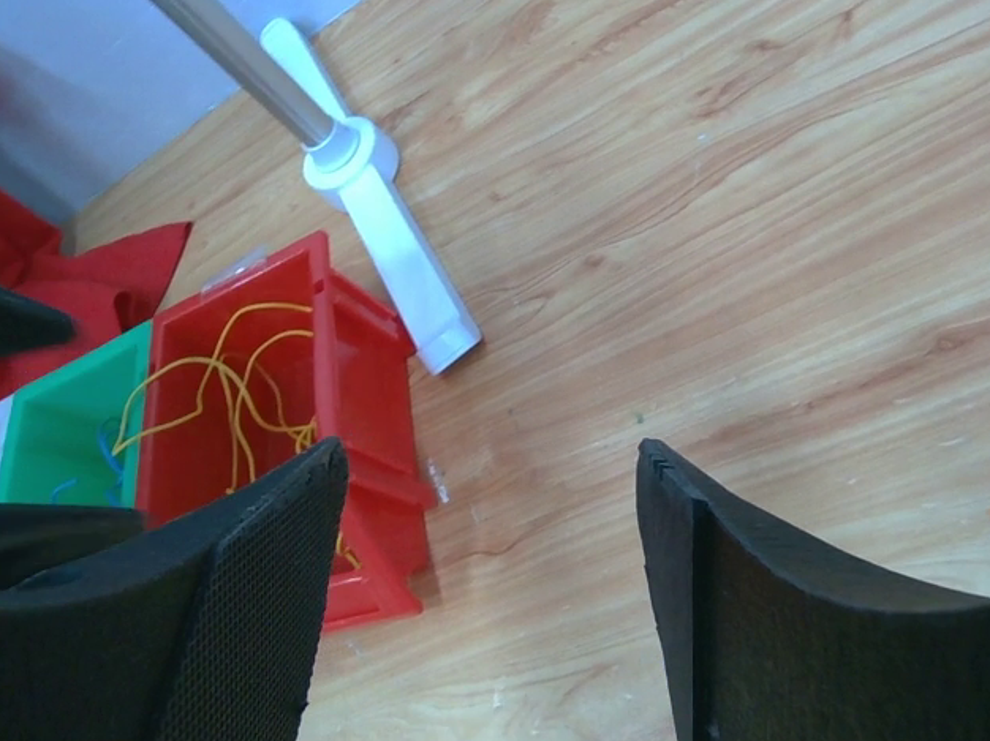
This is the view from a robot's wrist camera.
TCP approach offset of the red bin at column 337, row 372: 4.4 inches
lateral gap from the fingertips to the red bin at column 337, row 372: 3.0 inches left
